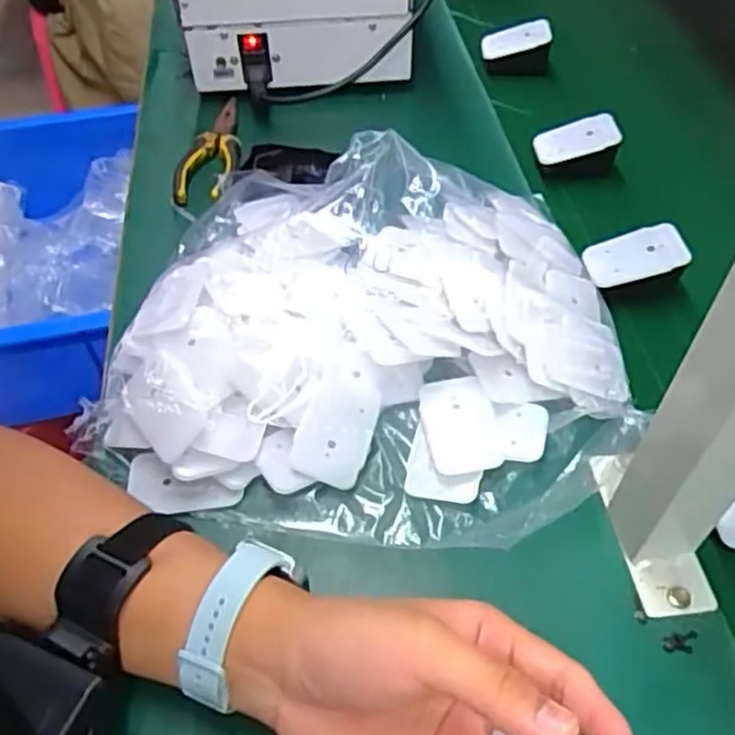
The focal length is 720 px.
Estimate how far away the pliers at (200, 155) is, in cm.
64.6
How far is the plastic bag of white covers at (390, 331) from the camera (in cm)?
47.5
